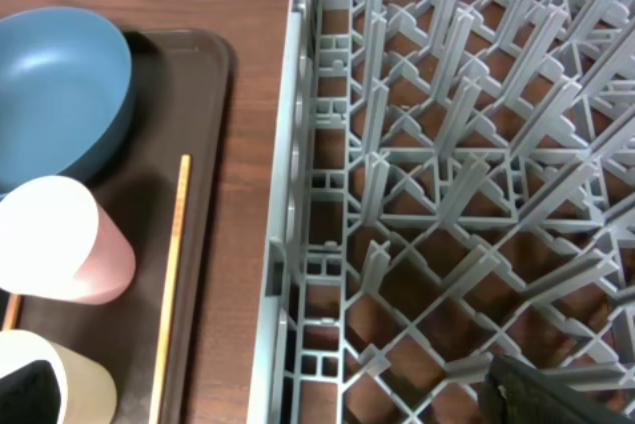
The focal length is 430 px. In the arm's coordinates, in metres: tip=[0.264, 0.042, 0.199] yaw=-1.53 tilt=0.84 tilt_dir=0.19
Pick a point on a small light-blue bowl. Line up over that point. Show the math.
Small light-blue bowl: at (19, 115)
Where the gripper would land: (311, 412)
Offset right in the picture ~ -0.266 m
Offset up in the picture ~ 0.257 m
Picture right, in the arm's axes = (cos(yaw), sin(yaw)) = (cos(-1.53), sin(-1.53)) = (0.041, -0.999)
Picture up, in the arm's axes = (-sin(yaw), cos(yaw)) = (0.999, 0.041)
Move = offset right * picture right + offset up * picture up = -0.266 * (0.041, -0.999) + 0.257 * (0.999, 0.041) = (0.246, 0.276) m
Target = tip + move = (0.264, 0.042) + (0.246, 0.276) = (0.510, 0.318) m
Length of the move = sqrt(0.246**2 + 0.276**2) = 0.370 m
Lined up to begin with (within 0.02 m)? 0.370 >= 0.02, so no
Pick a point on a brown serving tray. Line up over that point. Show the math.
Brown serving tray: at (181, 58)
Where the gripper would land: (311, 412)
Offset right in the picture ~ -0.111 m
Offset up in the picture ~ 0.310 m
Picture right, in the arm's axes = (cos(yaw), sin(yaw)) = (cos(-1.53), sin(-1.53)) = (0.041, -0.999)
Picture up, in the arm's axes = (-sin(yaw), cos(yaw)) = (0.999, 0.041)
Move = offset right * picture right + offset up * picture up = -0.111 * (0.041, -0.999) + 0.310 * (0.999, 0.041) = (0.305, 0.124) m
Target = tip + move = (0.264, 0.042) + (0.305, 0.124) = (0.569, 0.166) m
Length of the move = sqrt(0.305**2 + 0.124**2) = 0.329 m
Lined up to begin with (within 0.02 m)? 0.329 >= 0.02, so no
